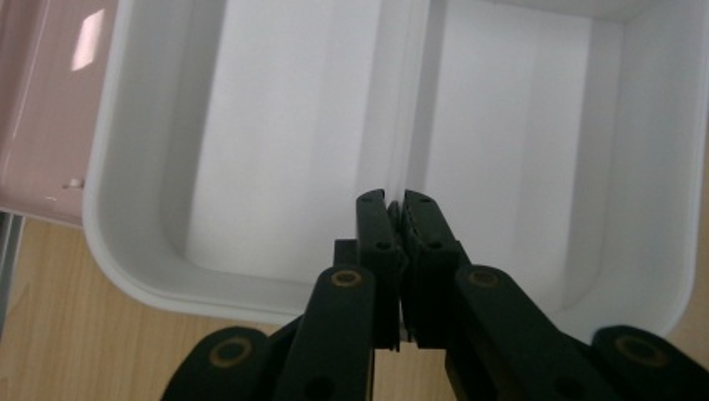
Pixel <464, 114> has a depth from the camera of 192 mm.
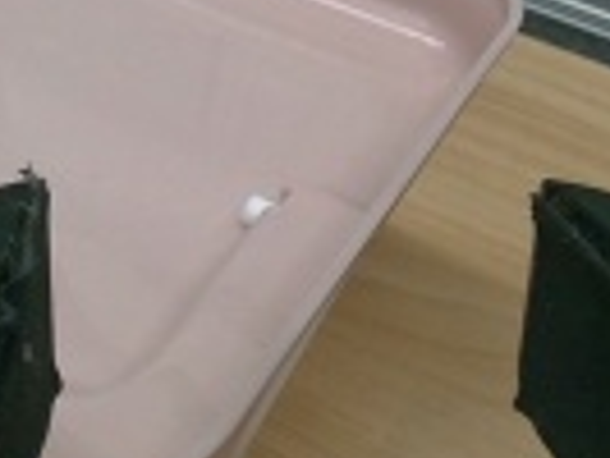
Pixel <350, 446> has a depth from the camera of 259 mm.
